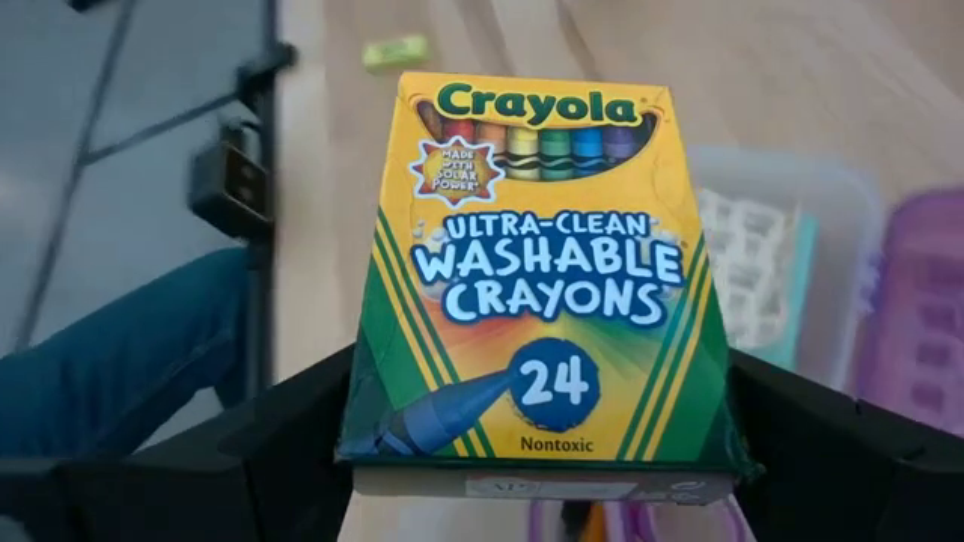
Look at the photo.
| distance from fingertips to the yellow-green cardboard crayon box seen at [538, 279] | 2.7 cm |
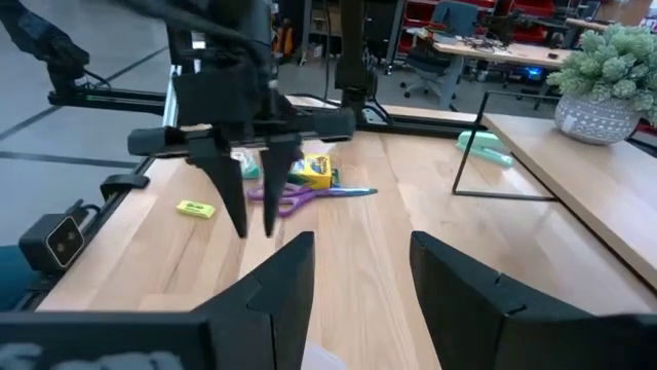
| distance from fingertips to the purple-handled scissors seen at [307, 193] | 40.5 cm |
